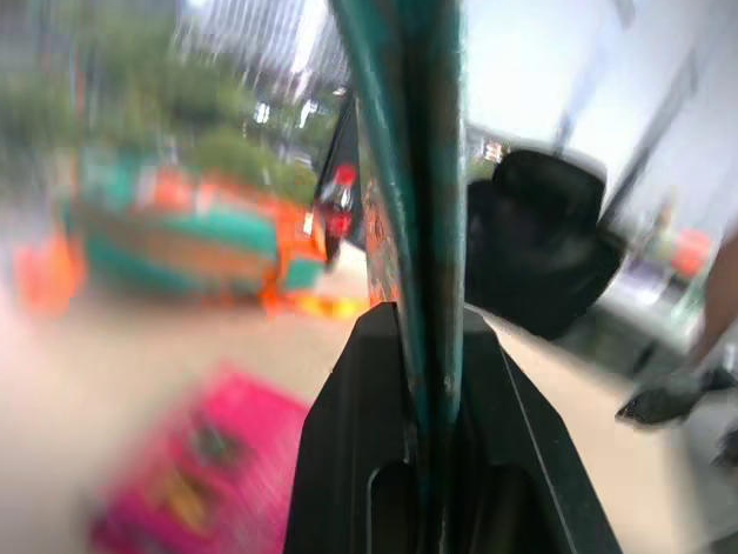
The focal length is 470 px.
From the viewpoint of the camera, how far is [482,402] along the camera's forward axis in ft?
0.202

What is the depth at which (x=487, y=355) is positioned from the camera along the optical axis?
70 mm

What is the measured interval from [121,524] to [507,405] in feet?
0.882

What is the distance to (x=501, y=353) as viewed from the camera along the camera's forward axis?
0.071m

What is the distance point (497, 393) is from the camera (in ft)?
0.208

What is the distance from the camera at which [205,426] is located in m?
0.315

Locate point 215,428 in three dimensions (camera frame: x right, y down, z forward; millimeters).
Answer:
(-105, 104, 315)

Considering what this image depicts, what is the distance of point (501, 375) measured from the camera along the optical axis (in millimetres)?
66

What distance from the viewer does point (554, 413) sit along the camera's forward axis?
64mm

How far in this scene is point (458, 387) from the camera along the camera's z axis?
0.208 feet

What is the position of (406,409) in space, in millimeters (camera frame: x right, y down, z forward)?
(5, 17, 61)

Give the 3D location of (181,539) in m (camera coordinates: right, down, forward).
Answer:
(-0.099, 0.138, 0.240)

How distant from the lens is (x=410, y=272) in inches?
2.50

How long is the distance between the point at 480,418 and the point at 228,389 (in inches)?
13.05
